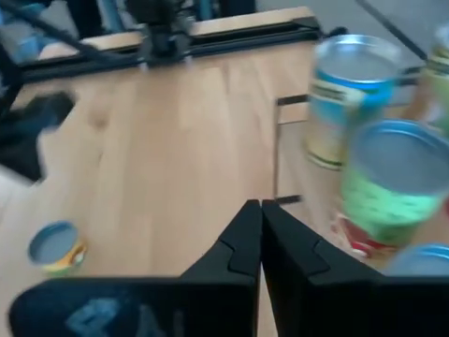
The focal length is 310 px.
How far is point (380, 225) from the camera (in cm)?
19.6
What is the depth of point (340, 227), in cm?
23.3
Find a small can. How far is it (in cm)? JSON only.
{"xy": [57, 244], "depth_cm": 39.8}
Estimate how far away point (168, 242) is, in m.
0.42
